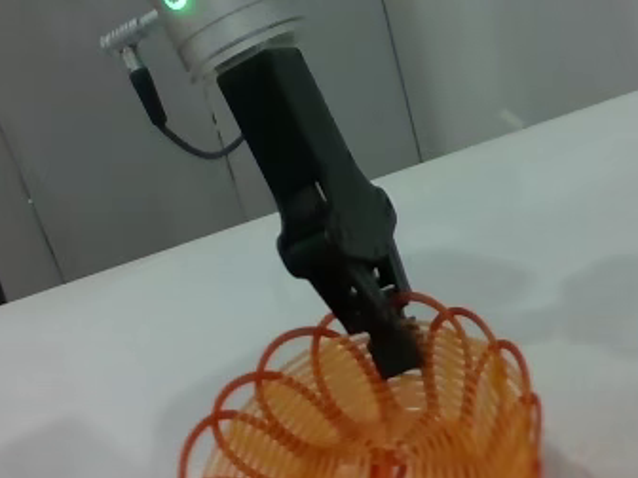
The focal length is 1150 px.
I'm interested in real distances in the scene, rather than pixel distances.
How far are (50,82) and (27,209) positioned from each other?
25.2 cm

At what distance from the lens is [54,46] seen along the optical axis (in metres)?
2.039

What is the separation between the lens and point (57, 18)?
2.018 m

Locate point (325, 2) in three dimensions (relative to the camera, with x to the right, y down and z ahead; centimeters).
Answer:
(1.3, -44.6, 216.4)

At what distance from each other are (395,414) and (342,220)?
88mm

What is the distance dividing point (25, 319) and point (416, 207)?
0.882ft

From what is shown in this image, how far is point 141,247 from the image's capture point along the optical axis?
7.326 feet

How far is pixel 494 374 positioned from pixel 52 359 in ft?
1.069

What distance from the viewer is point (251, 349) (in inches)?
25.86

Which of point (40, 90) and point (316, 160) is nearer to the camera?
point (316, 160)

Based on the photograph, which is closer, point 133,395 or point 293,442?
point 293,442

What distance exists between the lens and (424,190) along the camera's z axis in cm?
80.2

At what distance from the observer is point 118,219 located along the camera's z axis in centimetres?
220.2

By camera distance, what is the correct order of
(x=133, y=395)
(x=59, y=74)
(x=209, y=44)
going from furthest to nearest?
(x=59, y=74), (x=133, y=395), (x=209, y=44)

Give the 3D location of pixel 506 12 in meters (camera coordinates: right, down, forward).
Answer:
(0.258, -0.314, 1.576)

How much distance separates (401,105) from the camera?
227.9 cm

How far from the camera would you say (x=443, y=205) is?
0.772m

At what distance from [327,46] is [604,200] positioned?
60.06 inches

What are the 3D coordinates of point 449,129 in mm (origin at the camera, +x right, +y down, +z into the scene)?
(235, -197, 2064)

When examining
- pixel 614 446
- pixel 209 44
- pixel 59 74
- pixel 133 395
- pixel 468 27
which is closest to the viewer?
pixel 209 44

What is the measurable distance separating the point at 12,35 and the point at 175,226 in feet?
1.521

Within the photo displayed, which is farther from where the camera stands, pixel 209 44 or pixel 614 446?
pixel 614 446

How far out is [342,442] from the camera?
48.4 centimetres
